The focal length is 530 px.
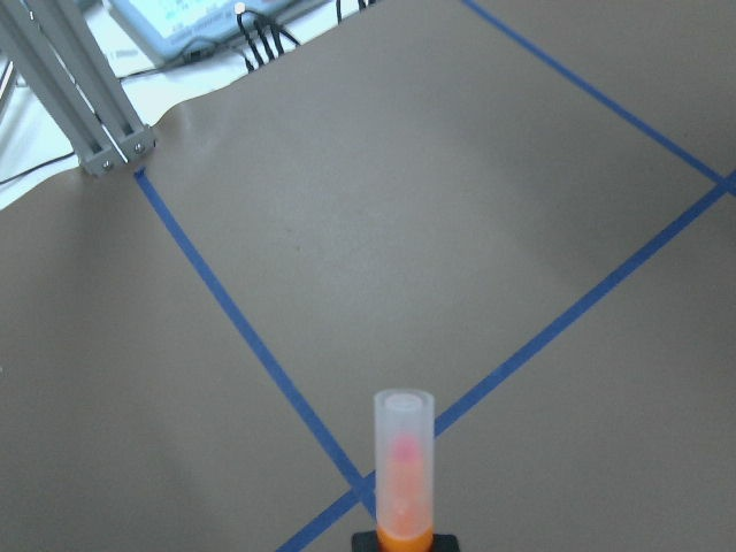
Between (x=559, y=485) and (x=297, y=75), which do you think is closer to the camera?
(x=559, y=485)

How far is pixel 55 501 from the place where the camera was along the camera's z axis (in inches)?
14.50

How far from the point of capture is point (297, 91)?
55.1 centimetres

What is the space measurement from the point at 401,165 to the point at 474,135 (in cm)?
7.7

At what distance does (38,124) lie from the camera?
684 mm

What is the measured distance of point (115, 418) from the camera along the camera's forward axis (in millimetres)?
395

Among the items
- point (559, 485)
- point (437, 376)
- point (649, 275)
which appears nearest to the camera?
point (559, 485)

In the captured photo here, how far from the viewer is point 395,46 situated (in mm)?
576

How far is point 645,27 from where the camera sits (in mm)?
568

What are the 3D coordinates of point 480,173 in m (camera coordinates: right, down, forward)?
(0.102, -0.096, 0.486)

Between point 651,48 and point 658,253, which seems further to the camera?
point 651,48

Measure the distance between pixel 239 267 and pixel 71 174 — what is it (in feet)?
0.680

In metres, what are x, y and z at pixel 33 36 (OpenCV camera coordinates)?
(-0.252, -0.183, 0.400)

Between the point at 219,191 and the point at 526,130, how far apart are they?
295 mm

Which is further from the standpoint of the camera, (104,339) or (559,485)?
(104,339)

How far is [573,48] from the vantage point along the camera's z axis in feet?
1.832

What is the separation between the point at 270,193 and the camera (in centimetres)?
49.0

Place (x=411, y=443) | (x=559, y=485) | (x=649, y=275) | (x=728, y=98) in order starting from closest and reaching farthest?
(x=411, y=443) < (x=559, y=485) < (x=649, y=275) < (x=728, y=98)

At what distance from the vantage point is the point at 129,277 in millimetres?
454

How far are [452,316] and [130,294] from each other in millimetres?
267

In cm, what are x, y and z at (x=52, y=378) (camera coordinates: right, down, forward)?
(-24.5, 7.8, 41.3)

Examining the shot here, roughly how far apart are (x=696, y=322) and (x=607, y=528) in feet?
0.562

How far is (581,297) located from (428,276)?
0.396 feet
